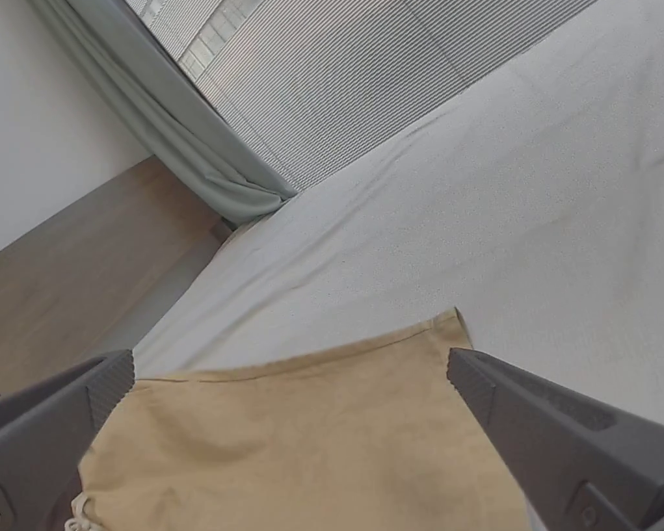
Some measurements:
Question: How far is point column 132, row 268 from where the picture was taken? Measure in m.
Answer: Looks like 1.018 meters.

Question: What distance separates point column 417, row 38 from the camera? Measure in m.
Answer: 0.837 meters or so.

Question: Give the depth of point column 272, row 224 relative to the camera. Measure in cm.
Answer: Somewhere near 104.2 centimeters.

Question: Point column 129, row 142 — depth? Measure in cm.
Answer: Estimated at 115.8 centimeters.

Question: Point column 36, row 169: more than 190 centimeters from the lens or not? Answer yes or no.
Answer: No.

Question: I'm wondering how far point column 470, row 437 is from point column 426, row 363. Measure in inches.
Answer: Best guess: 3.0 inches.

